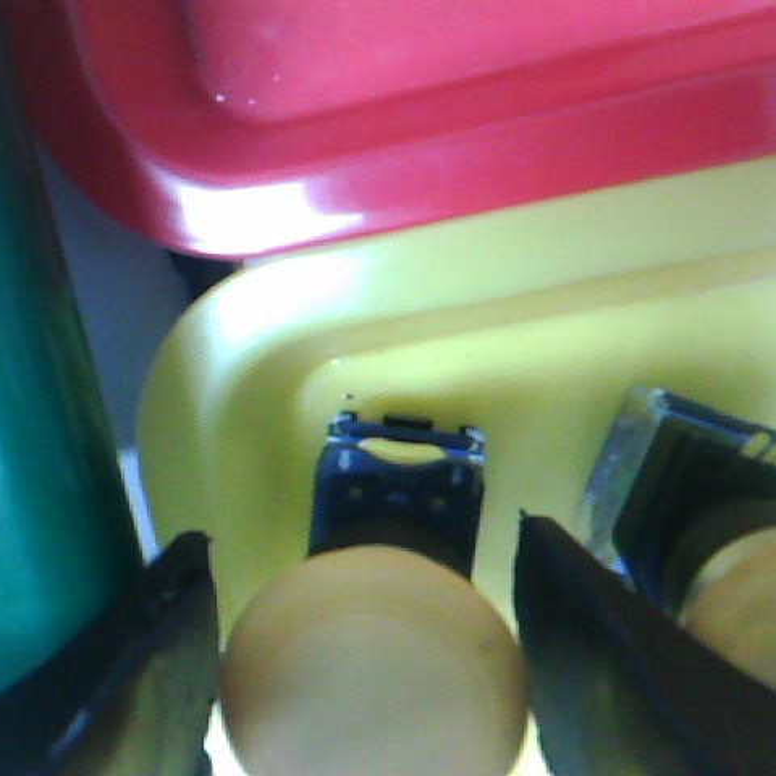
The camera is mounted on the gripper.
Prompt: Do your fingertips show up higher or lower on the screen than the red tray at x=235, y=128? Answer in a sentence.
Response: The fingertips are lower in the 2D image.

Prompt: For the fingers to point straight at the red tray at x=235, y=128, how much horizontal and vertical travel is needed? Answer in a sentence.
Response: To point right at the red tray, I need to shift 1.1 in to the left and 2.4 in up.

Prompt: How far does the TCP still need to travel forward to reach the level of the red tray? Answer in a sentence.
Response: The fingertips would draw level with the red tray after a forward move of 2.5 in.

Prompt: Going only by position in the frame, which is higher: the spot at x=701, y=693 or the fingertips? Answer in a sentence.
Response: In the frame, the fingertips appear higher than the spot at x=701, y=693.

